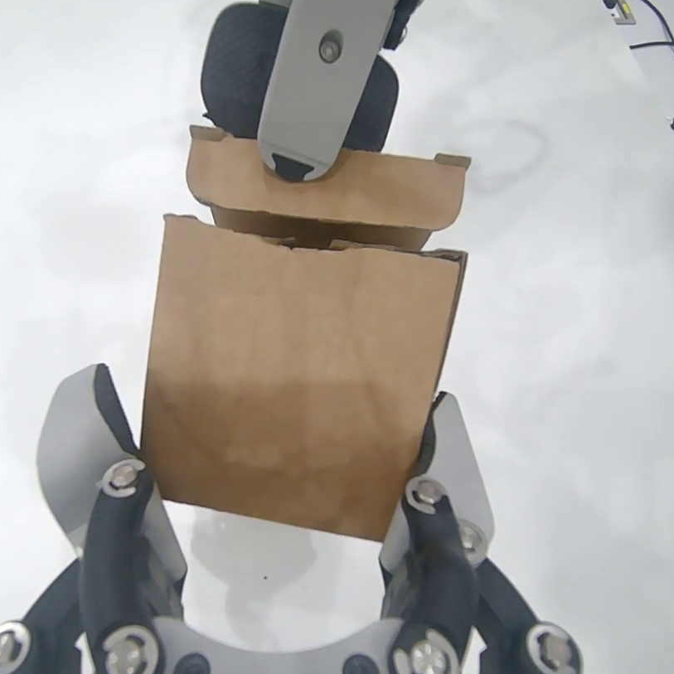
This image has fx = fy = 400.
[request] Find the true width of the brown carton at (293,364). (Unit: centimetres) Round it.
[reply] ~8 cm.
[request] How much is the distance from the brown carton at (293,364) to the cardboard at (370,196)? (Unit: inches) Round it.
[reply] ~2 in.
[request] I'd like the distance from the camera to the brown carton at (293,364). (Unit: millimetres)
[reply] ~105 mm.
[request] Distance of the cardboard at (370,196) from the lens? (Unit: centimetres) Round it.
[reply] ~10 cm.
